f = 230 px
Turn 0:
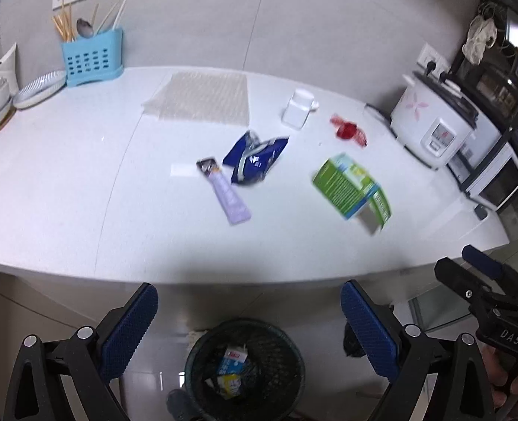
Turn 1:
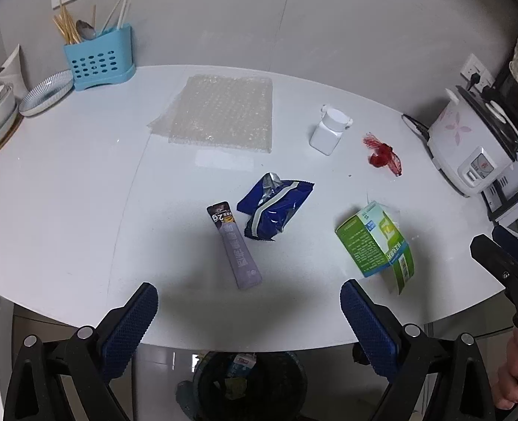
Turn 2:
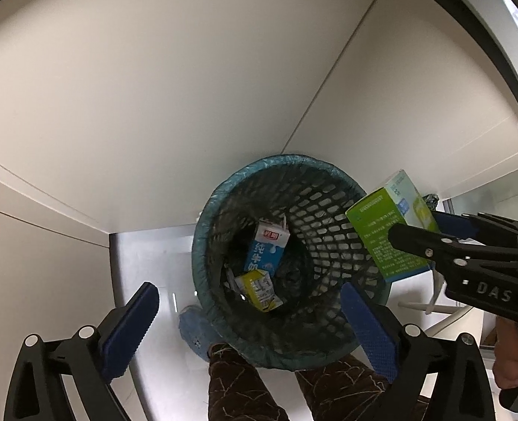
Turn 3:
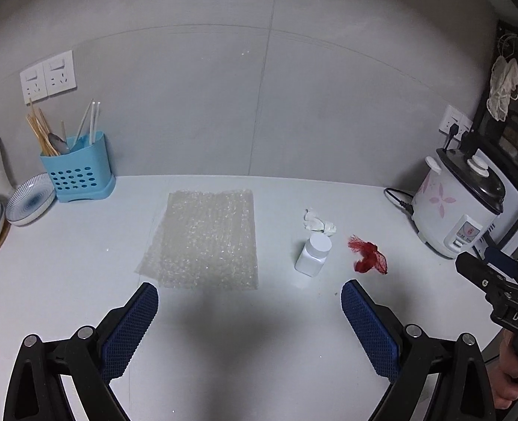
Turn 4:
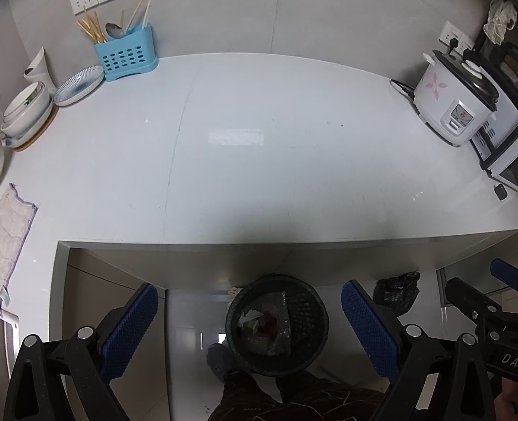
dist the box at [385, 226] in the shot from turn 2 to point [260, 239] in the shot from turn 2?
Best guess: 30.7 centimetres.
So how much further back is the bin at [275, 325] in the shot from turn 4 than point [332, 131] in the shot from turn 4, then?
26.3 centimetres behind.
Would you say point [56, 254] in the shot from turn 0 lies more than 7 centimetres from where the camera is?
yes
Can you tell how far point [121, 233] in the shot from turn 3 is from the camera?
Its depth is about 36.7 centimetres.
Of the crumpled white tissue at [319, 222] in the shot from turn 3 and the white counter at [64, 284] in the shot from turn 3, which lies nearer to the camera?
Closer: the white counter
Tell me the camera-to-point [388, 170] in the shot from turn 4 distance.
It's 39.1 centimetres away.
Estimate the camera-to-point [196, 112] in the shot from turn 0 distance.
It's 36.9 centimetres away.
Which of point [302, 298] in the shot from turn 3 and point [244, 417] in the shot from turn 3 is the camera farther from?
Point [302, 298] in the shot from turn 3, I'd say.
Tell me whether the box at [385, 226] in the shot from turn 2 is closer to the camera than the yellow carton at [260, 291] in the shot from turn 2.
yes
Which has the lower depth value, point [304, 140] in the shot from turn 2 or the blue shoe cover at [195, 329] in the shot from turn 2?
Point [304, 140] in the shot from turn 2 is closest.
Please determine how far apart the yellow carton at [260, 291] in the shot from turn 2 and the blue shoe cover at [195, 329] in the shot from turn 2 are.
I get 34.7 centimetres.
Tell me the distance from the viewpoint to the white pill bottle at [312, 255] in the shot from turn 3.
33.6 centimetres, roughly.
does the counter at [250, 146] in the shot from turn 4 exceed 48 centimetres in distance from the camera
no
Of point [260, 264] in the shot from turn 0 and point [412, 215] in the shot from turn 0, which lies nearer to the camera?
That would be point [260, 264] in the shot from turn 0.
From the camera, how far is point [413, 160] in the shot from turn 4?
Point [413, 160] in the shot from turn 4 sits about 41.7 centimetres away.
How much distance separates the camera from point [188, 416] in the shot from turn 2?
About 57.9 centimetres from the camera.
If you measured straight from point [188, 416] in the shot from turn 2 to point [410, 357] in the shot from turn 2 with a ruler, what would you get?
Close to 96.5 centimetres.
